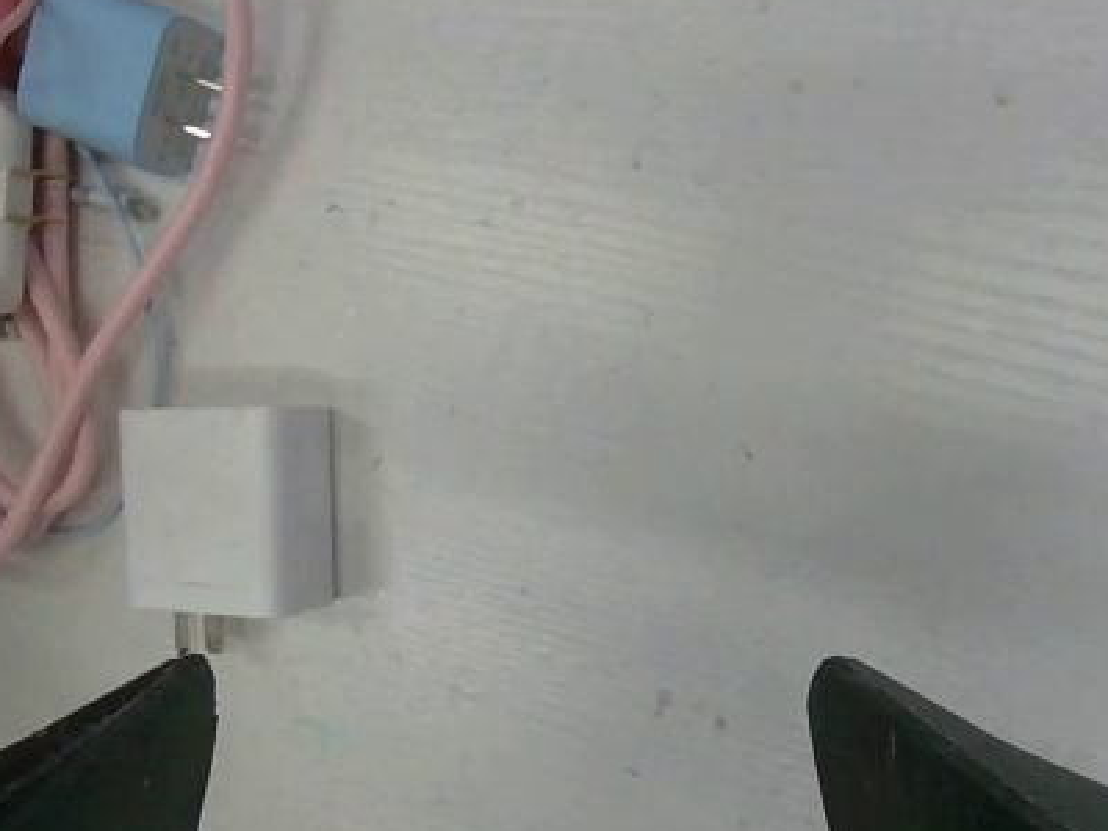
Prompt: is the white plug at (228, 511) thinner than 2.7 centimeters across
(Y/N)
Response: N

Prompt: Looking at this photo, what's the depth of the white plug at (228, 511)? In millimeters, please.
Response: about 284 millimeters

